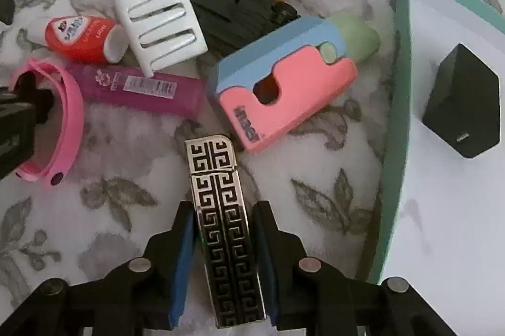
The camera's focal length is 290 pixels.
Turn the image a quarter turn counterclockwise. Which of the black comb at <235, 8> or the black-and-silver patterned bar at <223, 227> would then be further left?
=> The black comb.
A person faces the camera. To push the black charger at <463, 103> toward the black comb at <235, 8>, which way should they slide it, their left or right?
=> Right.
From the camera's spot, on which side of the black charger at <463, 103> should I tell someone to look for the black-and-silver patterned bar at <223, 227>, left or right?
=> Left.
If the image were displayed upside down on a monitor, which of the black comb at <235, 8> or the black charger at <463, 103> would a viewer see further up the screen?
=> The black charger.
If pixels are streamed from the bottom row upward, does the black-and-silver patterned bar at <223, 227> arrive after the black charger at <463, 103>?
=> No.
